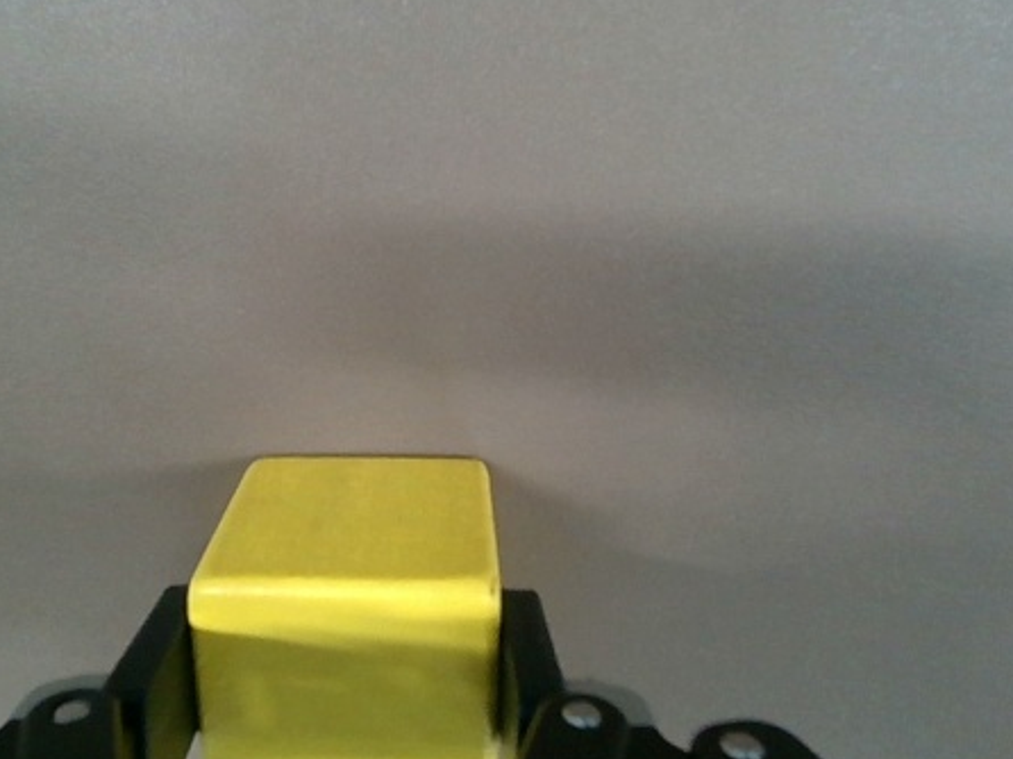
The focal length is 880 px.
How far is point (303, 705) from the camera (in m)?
0.140
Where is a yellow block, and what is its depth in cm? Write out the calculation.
Pixel: (346, 669)
Opposite edges: (194, 648), (498, 648)
Span in the image = 498 - 194 = 304 px
True span ≈ 4.8 cm
Distance = focal length · true span / span in the image = 880 · 4.8 / 304 = 13.9 cm
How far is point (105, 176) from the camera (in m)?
0.168
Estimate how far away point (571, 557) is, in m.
0.185
